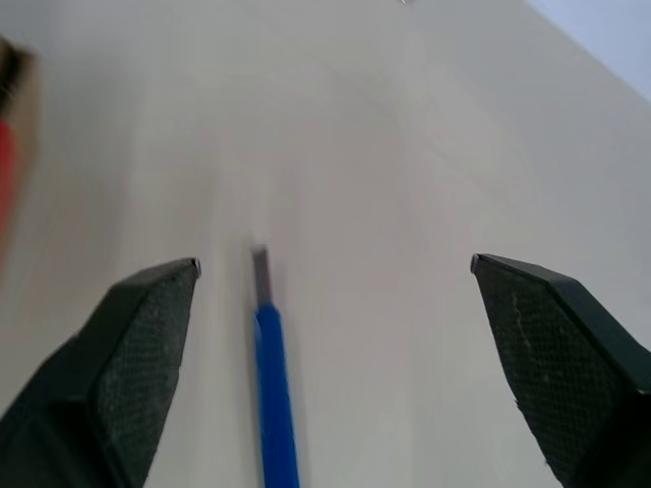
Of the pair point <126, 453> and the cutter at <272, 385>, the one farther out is the cutter at <272, 385>.
